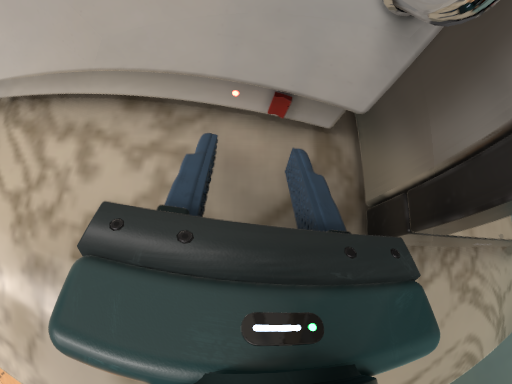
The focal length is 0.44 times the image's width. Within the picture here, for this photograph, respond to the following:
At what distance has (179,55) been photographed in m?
0.108

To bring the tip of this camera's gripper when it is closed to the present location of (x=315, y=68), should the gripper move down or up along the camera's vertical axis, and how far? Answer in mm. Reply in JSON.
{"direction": "up", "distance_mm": 43}

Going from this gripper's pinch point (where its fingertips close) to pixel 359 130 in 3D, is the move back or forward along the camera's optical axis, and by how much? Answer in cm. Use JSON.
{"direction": "forward", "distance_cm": 4.7}

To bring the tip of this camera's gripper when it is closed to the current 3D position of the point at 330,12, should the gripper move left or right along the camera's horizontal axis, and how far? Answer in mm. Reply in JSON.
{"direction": "right", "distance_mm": 36}

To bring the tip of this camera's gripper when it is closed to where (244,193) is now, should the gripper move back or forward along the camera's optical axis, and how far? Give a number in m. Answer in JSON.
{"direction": "forward", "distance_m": 0.024}

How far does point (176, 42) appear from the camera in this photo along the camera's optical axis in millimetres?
99

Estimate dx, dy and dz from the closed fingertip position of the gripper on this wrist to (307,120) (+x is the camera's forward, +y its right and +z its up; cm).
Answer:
(3.5, 4.6, 3.6)

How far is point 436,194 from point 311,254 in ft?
0.321

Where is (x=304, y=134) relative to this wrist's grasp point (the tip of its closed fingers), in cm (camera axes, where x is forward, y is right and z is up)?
(5.4, 4.7, 2.8)

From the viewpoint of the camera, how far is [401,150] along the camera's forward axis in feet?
0.452

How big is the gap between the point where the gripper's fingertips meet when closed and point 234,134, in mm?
48

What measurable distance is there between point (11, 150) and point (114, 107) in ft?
0.449

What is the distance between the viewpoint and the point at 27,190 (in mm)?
134

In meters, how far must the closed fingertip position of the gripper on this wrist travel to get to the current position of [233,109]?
0.071

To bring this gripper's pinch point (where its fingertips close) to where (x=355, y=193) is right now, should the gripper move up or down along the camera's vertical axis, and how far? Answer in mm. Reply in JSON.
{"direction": "down", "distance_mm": 27}

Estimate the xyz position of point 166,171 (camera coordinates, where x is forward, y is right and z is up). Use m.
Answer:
(0.168, -0.070, 0.016)

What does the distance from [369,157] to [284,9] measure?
140mm

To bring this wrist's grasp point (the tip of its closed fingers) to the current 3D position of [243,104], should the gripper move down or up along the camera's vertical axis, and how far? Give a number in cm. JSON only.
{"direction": "up", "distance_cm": 4.5}

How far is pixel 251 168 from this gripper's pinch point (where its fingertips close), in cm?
3.3

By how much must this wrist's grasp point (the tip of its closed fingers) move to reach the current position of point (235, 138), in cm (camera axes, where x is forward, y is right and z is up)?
(3.8, -1.5, 1.9)
